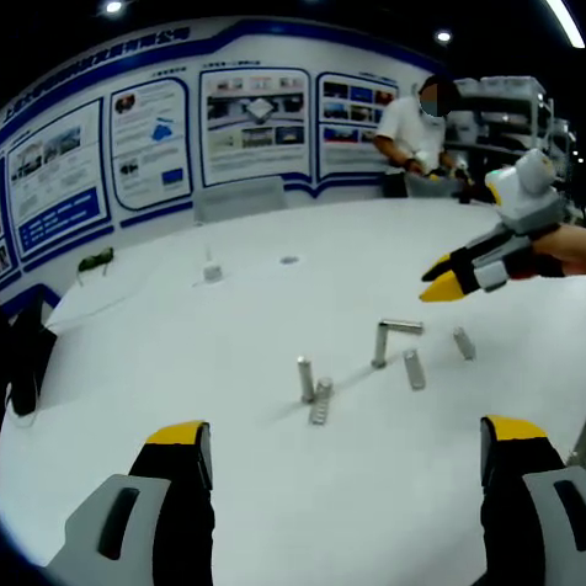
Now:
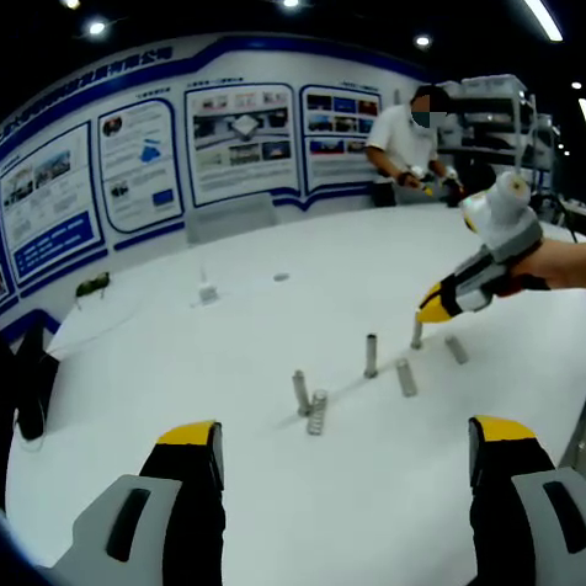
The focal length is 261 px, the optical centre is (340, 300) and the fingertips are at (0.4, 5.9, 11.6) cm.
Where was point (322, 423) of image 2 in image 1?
[326, 412]
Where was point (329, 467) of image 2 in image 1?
[331, 459]
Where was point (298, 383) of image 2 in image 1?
[303, 369]
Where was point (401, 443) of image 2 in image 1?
[407, 438]
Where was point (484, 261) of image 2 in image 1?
[501, 236]
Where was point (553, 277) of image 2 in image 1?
[572, 261]
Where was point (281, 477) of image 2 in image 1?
[280, 468]
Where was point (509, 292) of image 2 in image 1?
[522, 276]
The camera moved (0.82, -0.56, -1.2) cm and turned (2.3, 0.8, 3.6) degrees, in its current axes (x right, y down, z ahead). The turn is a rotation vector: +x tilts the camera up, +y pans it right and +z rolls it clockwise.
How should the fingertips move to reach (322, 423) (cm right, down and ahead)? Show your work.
In image 1: (326, 412)
Lens distortion: small
With the camera's turn undone = (326, 412) rotated by (-2.3, -0.8, -3.6) degrees = (330, 425)
Disparity in x = 330 − 322 = 8 px, too small to triangulate
Estimated depth ≈ 24.9 cm
Right of the camera ≈ -1.9 cm
Down from the camera ≈ 12.7 cm
Offset = (right, down, depth) − fingertips = (-1.9, 12.7, 24.9) − (0.4, 5.9, 11.6) = (-2.3, 6.8, 13.3) cm
Between the fingers? no
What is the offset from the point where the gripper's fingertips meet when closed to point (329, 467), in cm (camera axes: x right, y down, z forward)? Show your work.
In image 1: (331, 459)
Lens distortion: too large to triangulate
Estimated depth ≈ 20.4 cm
Right of the camera ≈ -1.0 cm
Down from the camera ≈ 15.3 cm
Offset = (right, down, depth) − fingertips = (-1.0, 15.3, 20.4) − (0.4, 5.9, 11.6) = (-1.4, 9.4, 8.8) cm
Between the fingers? no
